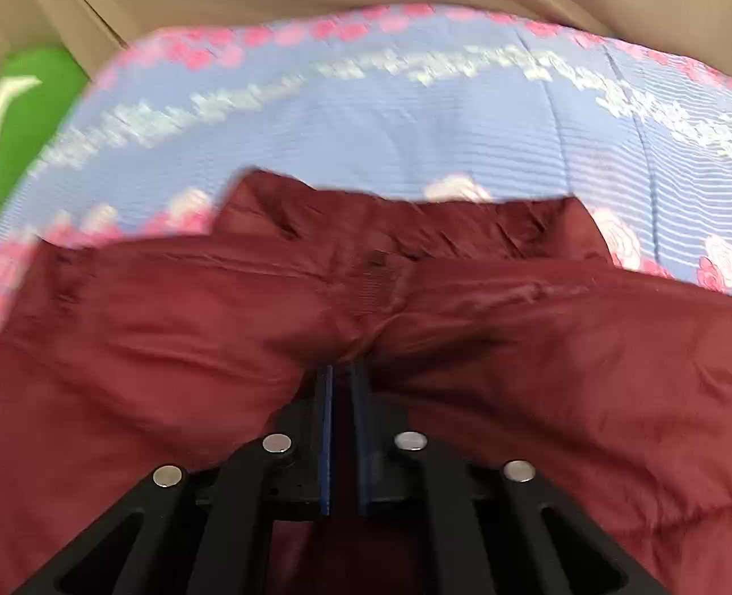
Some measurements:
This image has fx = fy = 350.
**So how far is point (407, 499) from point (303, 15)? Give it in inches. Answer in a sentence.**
A string stretched from point (407, 499) to point (303, 15) would measure 16.4 inches.

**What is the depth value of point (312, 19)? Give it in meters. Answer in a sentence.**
The z-distance from the camera to point (312, 19) is 0.282 meters.

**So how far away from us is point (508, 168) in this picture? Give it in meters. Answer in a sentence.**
In this image, the depth of point (508, 168) is roughly 0.159 meters.

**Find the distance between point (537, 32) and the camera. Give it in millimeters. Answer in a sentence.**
The estimated depth of point (537, 32) from the camera is 203 millimeters.

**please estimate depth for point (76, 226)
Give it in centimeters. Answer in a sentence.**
From where the picture was taken, point (76, 226) is about 23.7 centimeters away.

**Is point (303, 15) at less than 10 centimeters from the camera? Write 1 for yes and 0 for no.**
0

